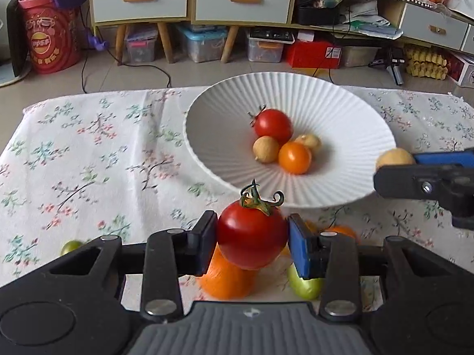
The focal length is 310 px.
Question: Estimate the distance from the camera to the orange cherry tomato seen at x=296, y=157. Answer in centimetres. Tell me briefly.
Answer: Around 28.0 cm.

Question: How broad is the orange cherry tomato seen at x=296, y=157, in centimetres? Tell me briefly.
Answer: Around 3.1 cm across.

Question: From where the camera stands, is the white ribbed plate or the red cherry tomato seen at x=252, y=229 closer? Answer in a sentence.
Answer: The red cherry tomato is the nearer one.

